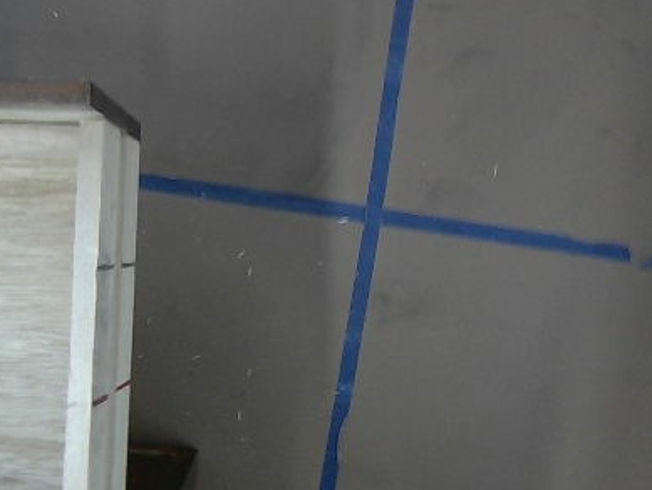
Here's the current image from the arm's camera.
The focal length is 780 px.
I'm checking: point (274,7) further than 600 mm from the camera?
1) Yes 2) No
2)

I'm checking: point (272,274) further than 300 mm from the camera?
1) Yes 2) No
1)

I'm checking: point (29,64) further than 1000 mm from the camera?
1) No 2) Yes
1)

I'm checking: point (19,319) further than 170 mm from the camera?
1) No 2) Yes
2)

I'm checking: point (307,334) further than 700 mm from the camera?
1) No 2) Yes
1)

